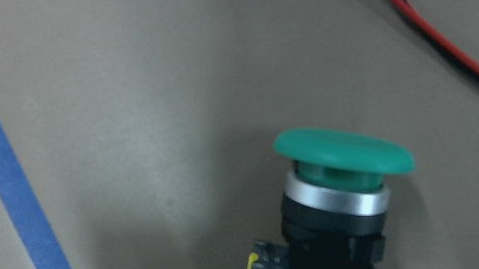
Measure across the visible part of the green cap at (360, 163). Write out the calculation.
Physical span ≈ 3.6 cm
Edges: (275, 149), (408, 171)
Span in the image = sqrt((408 - 275)^2 + (171 - 149)^2) = 135 px
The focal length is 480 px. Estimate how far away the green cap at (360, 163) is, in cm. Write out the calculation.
Depth = focal length * physical span / span in the image = 480 * 3.6 / 135 = 12.8 cm
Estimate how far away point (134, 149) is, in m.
0.153
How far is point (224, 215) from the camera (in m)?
0.157
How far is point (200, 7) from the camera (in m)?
0.149
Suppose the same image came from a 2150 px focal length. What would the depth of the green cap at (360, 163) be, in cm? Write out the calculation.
Depth = focal length * physical span / span in the image = 2150 * 3.6 / 135 = 57.3 cm
